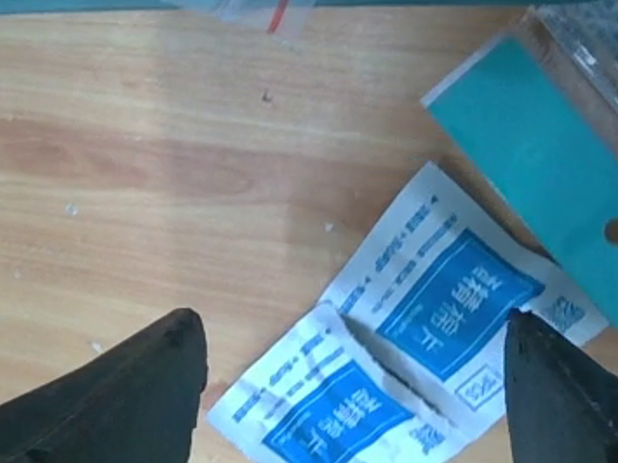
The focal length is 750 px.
Checking: how far is point (509,194) from my camera right now (cm)?
=> 12.6 cm
What's the range from the camera to point (469,408) (cm)?
=> 16.7 cm
Which is more close to camera, point (223,382) or point (554,192)?
=> point (554,192)
Is it point (594,211) or point (303,134) that's closer to the camera?
=> point (594,211)
